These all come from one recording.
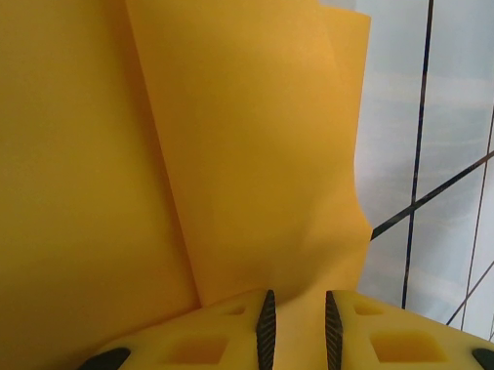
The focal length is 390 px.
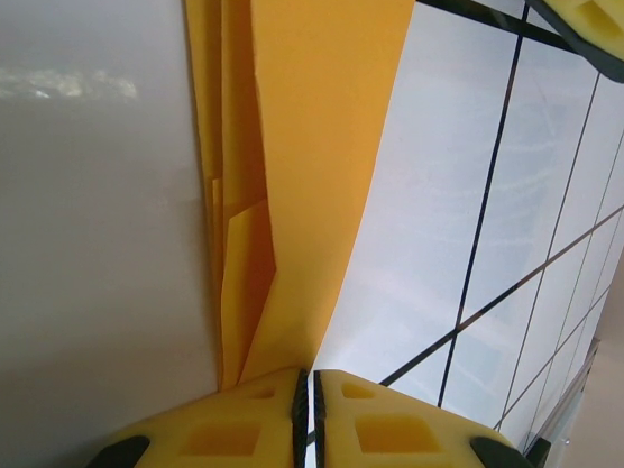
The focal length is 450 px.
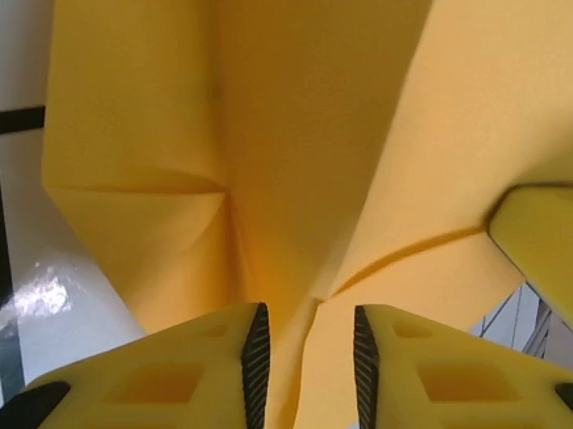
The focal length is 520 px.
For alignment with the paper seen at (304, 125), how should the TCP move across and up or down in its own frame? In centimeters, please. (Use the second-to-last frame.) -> left 0.1, up 5.6
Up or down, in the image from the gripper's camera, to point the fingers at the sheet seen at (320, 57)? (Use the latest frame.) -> up
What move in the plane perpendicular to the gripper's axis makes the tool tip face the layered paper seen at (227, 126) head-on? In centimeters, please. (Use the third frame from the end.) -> left 1.4, up 4.7
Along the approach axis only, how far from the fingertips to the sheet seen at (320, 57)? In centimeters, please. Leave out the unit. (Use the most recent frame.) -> 2.4
